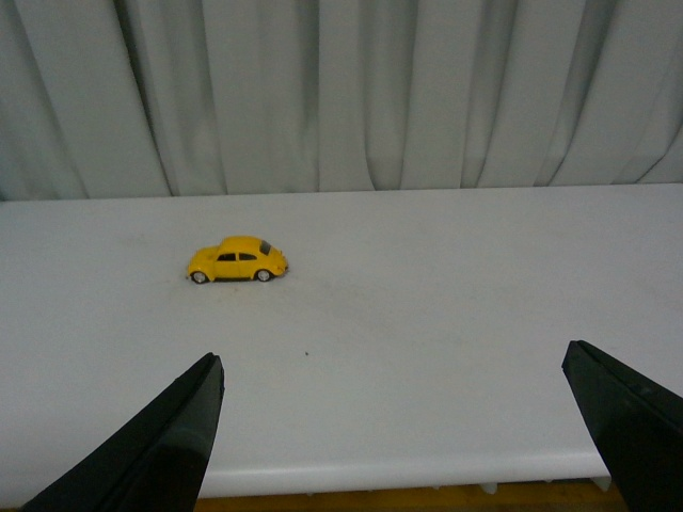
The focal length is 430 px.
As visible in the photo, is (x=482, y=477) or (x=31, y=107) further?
(x=31, y=107)

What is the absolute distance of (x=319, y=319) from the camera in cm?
48.2

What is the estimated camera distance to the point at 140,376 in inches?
16.65

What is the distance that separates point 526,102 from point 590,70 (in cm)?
9.9

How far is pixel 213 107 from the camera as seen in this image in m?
0.62

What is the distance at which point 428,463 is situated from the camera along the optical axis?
0.34 m

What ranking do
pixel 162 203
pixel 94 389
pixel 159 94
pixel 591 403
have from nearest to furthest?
pixel 591 403 < pixel 94 389 < pixel 159 94 < pixel 162 203

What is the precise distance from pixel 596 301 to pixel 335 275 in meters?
0.32

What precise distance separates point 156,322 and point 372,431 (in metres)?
0.28

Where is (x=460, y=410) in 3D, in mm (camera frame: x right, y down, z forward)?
(107, 134, 382)

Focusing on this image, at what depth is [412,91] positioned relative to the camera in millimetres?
601

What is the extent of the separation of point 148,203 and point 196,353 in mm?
391

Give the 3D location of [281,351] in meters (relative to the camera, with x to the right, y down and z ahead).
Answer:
(-0.063, 0.094, 0.444)

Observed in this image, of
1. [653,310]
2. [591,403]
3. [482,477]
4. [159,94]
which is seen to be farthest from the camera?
[159,94]

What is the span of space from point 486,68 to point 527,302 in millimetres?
341

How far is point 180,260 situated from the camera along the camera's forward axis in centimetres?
60.1

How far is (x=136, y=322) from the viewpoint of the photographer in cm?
48.4

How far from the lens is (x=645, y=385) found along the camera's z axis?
0.08m

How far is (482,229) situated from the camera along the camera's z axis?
0.66 meters

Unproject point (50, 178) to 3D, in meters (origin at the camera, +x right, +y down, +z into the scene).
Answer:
(-0.465, -0.132, 0.672)

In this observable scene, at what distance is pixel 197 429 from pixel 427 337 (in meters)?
0.40

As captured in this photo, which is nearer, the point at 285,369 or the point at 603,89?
the point at 285,369

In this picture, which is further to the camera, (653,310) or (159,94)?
(159,94)
